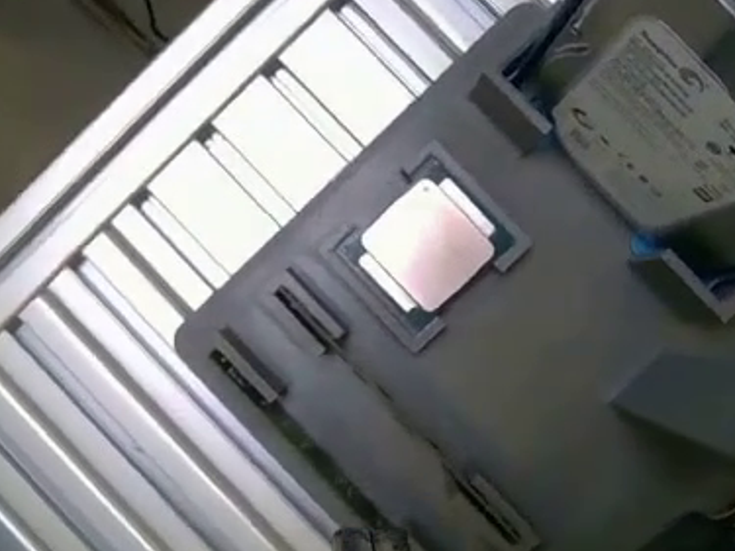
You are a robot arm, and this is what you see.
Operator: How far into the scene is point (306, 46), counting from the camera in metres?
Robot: 0.333 m.
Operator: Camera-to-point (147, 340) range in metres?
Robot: 0.329 m.
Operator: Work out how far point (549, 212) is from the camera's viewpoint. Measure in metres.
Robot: 0.323 m.
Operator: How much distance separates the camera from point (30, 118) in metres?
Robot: 1.177 m.
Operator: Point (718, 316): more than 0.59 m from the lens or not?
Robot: No.
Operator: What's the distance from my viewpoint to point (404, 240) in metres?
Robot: 0.309 m.
